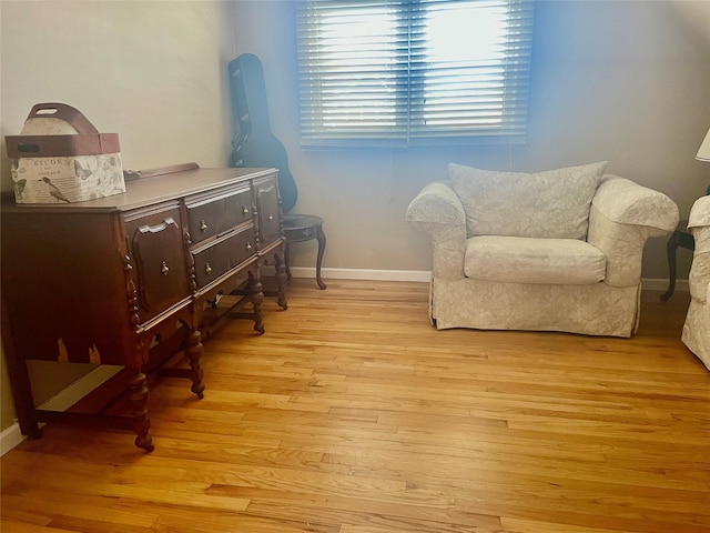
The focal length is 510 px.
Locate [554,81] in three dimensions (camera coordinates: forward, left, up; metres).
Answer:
(3.19, -1.24, 1.15)

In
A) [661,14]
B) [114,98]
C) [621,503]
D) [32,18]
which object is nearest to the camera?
[621,503]

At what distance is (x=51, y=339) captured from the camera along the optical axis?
1710 millimetres

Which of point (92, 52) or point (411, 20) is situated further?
point (411, 20)

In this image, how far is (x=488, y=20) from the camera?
3.13 meters

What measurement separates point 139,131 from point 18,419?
4.41ft

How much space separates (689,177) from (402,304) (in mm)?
1954

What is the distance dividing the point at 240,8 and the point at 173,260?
2.34 meters

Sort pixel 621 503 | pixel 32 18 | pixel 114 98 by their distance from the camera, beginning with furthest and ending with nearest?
pixel 114 98 > pixel 32 18 > pixel 621 503

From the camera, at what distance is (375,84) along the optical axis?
3361 mm

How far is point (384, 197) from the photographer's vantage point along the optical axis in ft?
11.6

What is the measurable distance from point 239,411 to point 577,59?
9.26 ft

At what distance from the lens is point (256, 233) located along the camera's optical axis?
258 centimetres

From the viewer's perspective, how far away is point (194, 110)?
2.96m

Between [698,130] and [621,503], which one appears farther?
[698,130]

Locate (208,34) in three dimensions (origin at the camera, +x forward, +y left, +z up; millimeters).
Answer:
(3105, 895, 1409)

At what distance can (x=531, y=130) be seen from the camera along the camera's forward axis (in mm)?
3281

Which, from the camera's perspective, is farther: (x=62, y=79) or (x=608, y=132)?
(x=608, y=132)

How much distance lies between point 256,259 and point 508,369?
4.34 feet

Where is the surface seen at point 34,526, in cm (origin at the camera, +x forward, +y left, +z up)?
(146, 92, -75)

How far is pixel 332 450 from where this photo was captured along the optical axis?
1771 millimetres

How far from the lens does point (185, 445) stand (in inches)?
71.5

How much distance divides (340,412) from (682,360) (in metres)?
1.64
